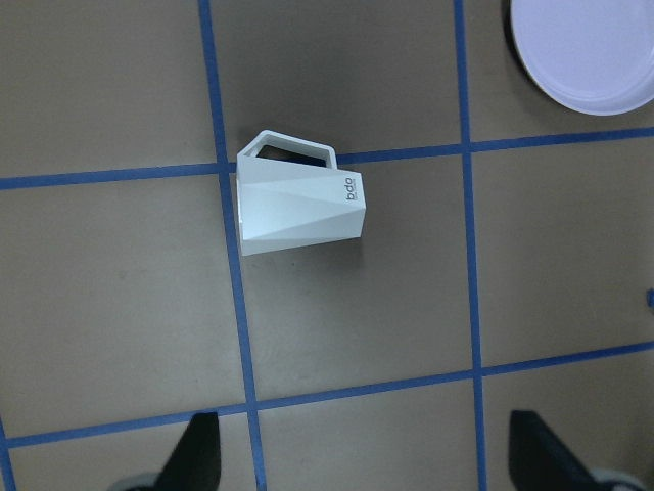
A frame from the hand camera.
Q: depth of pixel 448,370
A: 50.5 centimeters
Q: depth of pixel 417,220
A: 47.6 centimeters
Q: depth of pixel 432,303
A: 49.2 centimeters
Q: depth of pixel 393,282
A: 48.2 centimeters
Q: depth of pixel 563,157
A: 49.1 centimeters
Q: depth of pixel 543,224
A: 49.8 centimeters
